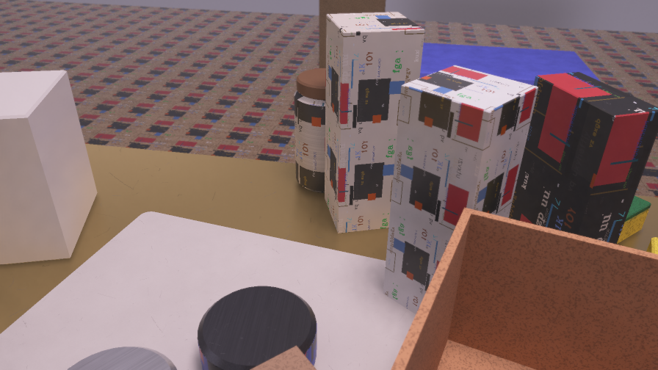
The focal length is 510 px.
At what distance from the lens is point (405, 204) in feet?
1.267

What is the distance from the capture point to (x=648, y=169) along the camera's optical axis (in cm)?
215.4

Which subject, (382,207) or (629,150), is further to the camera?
(382,207)

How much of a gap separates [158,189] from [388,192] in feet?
0.884

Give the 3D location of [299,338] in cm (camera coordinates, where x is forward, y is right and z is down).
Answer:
(35.3, -2.0, 10.6)

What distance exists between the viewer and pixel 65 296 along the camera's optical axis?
436 mm

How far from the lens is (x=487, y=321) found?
1.219ft

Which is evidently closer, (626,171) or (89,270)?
(626,171)

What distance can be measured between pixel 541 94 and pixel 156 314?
366 mm

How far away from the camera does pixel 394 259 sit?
0.417 metres

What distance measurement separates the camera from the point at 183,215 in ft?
1.791

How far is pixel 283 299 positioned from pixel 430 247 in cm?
11.7

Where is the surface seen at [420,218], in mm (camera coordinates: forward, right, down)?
(380, 68, 25)

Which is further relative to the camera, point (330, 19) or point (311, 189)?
point (311, 189)

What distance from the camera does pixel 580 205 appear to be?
396 mm

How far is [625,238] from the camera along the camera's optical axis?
0.520 m

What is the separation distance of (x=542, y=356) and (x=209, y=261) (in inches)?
11.50
